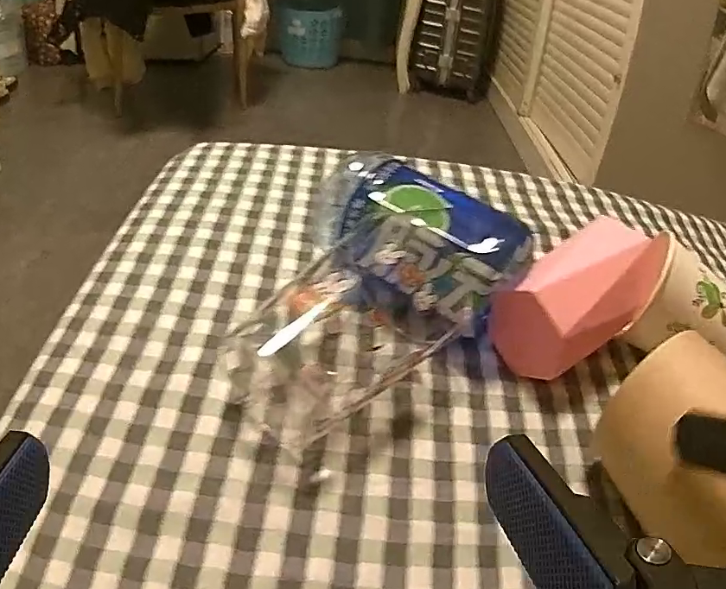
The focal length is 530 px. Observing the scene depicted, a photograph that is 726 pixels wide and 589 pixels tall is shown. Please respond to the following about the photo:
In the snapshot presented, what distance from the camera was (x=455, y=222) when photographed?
0.255 metres

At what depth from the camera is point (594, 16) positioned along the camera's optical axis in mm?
1244

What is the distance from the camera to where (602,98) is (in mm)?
1205

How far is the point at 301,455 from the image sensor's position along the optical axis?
21.3 centimetres

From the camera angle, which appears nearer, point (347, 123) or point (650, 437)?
point (650, 437)

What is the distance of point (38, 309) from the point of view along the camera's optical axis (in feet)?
3.017

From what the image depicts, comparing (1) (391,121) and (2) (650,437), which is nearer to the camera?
(2) (650,437)

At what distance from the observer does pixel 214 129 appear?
1650 mm

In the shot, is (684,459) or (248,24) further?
(248,24)

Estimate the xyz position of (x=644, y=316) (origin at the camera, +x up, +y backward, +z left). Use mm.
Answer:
(-12, -259, -153)

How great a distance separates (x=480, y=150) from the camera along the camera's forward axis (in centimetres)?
180.7

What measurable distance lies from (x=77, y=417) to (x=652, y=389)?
0.238 m

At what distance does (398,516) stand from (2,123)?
2033 mm

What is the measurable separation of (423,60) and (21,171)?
1621mm

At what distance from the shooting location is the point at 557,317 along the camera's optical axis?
0.777 ft

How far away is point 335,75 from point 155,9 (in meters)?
0.979

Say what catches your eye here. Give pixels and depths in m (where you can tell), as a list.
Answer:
- pink box [562,300]: 0.241 m
- blue-labelled bottle [423,238]: 0.252 m
- clear glass mug [330,360]

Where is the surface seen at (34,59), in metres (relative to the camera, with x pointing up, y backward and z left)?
(1.193, -2.086, 1.586)
